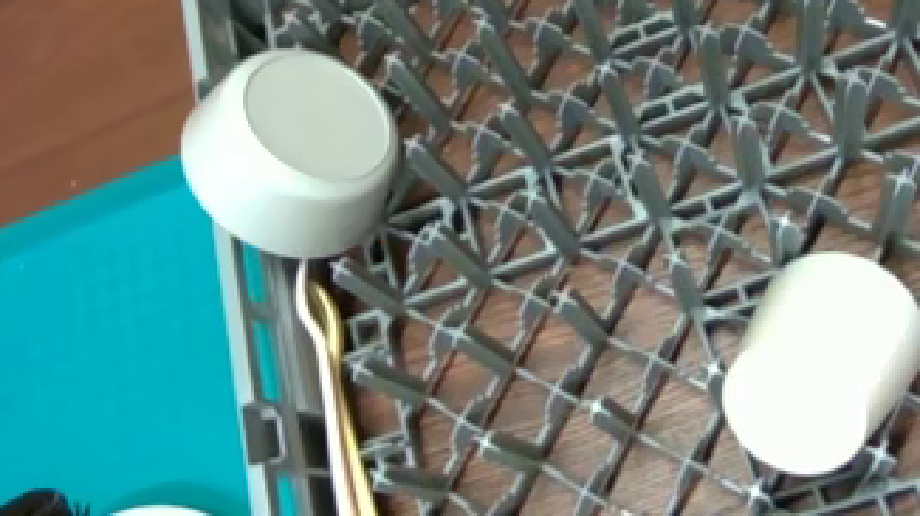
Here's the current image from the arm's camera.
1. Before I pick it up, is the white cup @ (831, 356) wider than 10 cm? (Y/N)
N
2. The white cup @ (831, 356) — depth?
35.2 cm
